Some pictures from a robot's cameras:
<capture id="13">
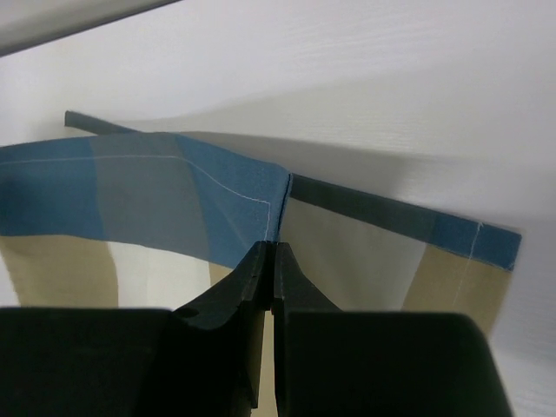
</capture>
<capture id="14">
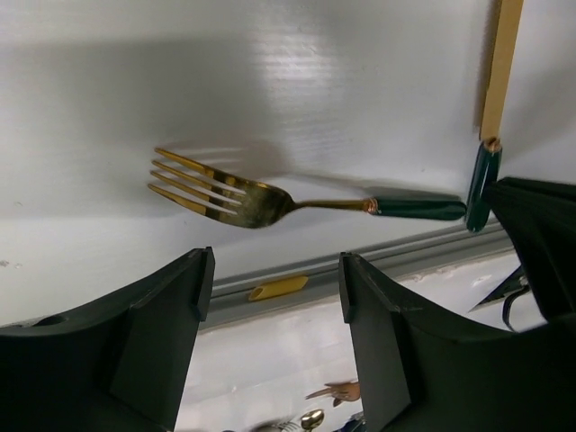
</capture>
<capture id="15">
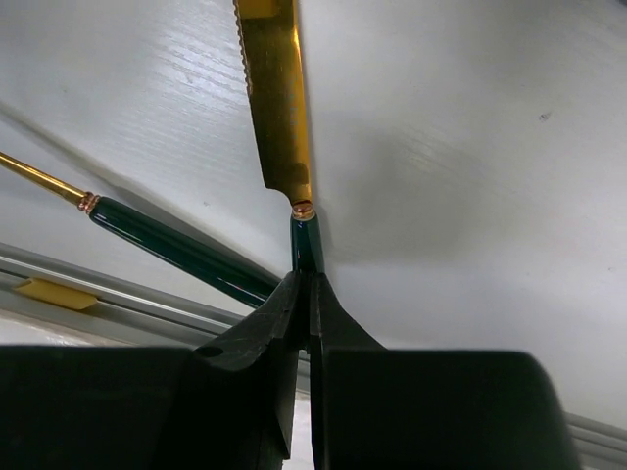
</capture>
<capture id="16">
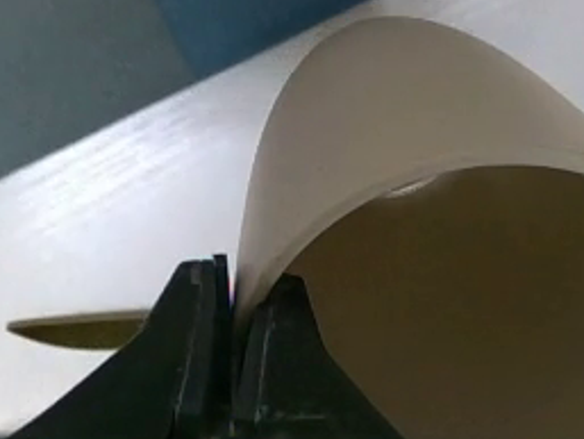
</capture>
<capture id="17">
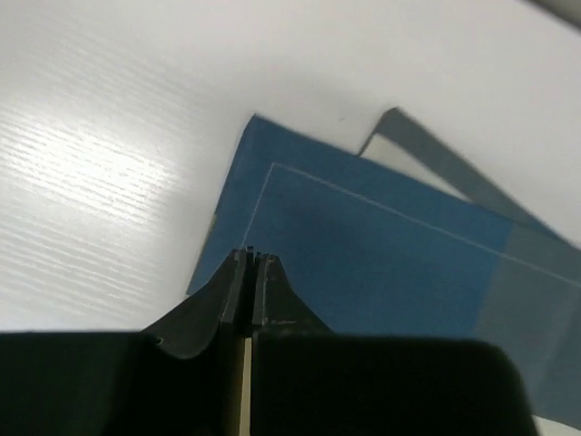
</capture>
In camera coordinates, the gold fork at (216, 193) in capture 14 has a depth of 140 millimetres.
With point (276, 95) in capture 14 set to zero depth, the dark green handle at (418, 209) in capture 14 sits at 70 millimetres.
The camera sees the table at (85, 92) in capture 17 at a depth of 210 millimetres.
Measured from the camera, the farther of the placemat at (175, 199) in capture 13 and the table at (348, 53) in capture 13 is the placemat.
